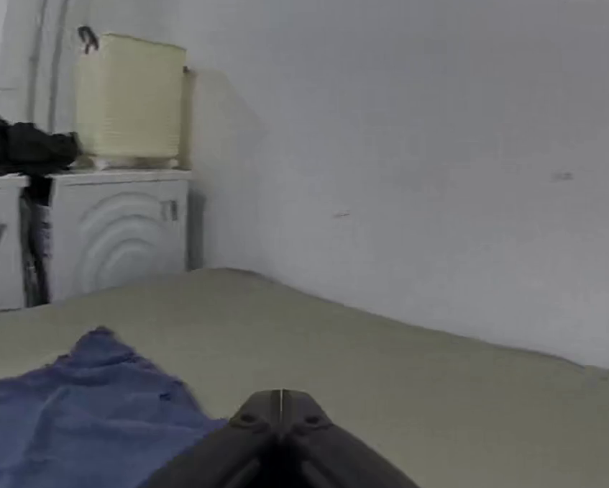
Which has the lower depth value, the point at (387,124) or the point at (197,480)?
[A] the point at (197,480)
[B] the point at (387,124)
[A]
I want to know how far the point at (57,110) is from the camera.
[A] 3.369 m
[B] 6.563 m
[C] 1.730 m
[C]
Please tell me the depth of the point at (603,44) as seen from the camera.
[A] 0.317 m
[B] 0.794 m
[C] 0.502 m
[B]
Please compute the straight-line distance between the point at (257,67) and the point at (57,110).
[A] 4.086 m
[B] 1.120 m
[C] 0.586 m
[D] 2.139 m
[B]
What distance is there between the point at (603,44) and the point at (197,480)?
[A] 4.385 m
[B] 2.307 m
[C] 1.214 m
[C]
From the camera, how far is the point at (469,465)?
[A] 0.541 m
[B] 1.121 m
[A]
